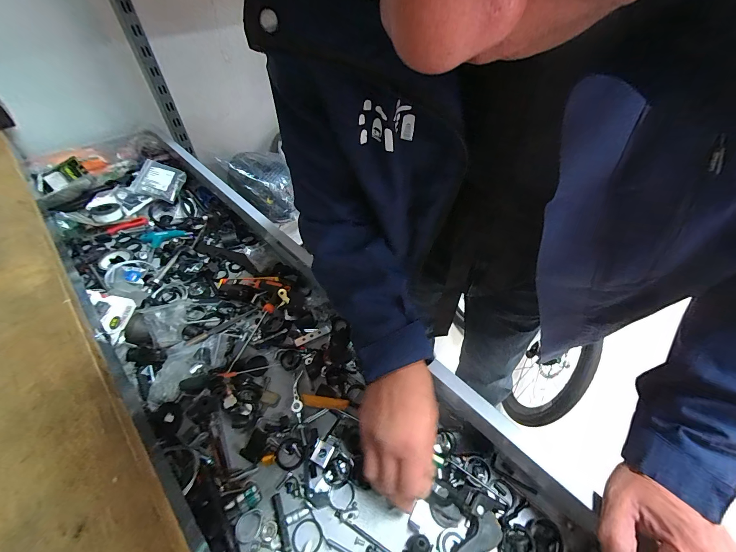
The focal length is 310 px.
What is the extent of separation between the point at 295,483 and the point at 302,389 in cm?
11.8

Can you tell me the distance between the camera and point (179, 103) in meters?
0.79

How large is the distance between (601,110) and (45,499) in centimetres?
47.9

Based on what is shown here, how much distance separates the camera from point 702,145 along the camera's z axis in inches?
7.77

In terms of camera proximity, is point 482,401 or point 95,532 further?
point 482,401

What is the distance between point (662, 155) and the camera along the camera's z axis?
0.21 metres

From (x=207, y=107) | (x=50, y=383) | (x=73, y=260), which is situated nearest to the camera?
(x=50, y=383)

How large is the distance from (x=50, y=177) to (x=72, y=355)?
56.6 centimetres

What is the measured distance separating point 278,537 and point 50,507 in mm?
212

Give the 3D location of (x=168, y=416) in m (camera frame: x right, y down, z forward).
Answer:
(-0.269, 0.190, 0.421)

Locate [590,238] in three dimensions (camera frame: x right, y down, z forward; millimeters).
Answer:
(194, -33, 272)

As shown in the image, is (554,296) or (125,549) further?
(554,296)

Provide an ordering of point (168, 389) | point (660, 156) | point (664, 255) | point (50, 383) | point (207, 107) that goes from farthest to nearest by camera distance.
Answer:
point (207, 107) → point (168, 389) → point (50, 383) → point (664, 255) → point (660, 156)

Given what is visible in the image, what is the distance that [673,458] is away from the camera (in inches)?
11.14

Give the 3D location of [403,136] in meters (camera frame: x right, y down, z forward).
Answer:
(0.032, -0.126, 0.283)

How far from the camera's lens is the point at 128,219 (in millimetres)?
678

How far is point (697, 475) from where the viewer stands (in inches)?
10.68

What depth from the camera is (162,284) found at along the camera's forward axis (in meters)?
0.57

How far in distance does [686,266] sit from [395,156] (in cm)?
26.3

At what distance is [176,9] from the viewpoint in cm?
71.3

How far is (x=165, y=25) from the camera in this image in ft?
2.29

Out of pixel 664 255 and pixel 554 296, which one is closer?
pixel 664 255

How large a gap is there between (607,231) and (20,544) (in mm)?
504
